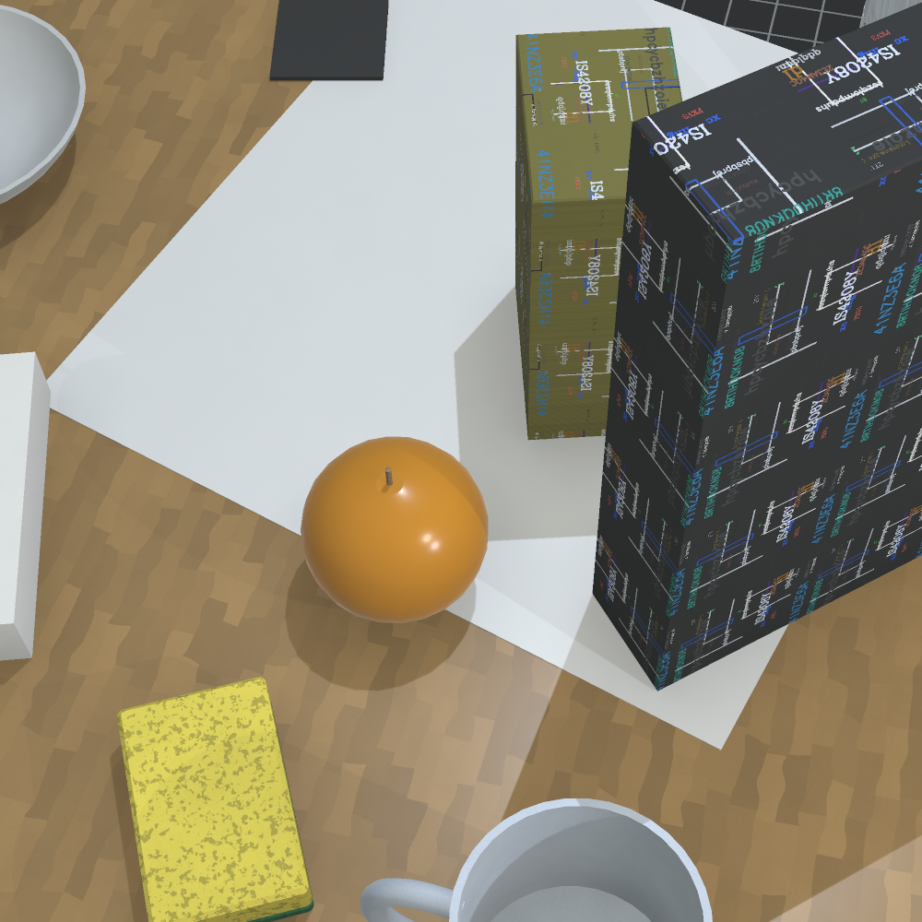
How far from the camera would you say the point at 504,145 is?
88.7 cm

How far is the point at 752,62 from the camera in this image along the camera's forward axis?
91.7 cm

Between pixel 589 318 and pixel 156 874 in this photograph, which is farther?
pixel 589 318

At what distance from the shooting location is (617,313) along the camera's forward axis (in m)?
0.568

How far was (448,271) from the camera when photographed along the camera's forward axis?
839 millimetres

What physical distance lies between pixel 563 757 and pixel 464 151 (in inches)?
13.79

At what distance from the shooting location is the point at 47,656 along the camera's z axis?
724 mm

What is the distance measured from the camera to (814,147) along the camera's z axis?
484 millimetres

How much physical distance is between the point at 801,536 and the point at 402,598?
0.164 meters

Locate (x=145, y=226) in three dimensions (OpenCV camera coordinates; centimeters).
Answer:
(-16.5, -12.2, 86.2)

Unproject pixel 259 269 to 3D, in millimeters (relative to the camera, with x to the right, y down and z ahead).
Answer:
(-103, -98, 843)

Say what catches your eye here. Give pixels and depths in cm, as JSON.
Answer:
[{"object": "tile", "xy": [329, 41], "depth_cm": 93.1}, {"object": "sponge", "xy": [213, 808], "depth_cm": 65.8}]

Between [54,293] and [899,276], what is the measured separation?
1.526 feet

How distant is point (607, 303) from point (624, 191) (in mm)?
66

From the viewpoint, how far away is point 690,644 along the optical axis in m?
0.683

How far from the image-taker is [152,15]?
3.121 feet

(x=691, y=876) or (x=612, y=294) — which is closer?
(x=691, y=876)

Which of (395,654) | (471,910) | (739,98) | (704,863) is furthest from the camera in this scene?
(395,654)
